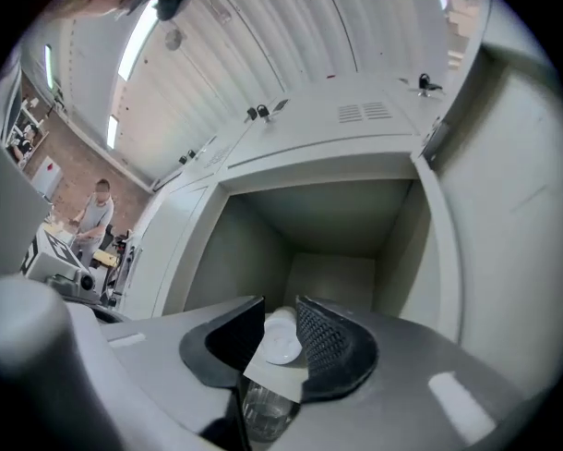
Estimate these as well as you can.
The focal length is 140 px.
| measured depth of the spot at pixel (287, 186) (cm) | 16.1 |
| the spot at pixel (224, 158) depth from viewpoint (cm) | 24.4 |
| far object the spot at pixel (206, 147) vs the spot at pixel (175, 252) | spot at pixel (206, 147) |
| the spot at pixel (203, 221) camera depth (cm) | 18.2 |
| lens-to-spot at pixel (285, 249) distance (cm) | 45.8 |
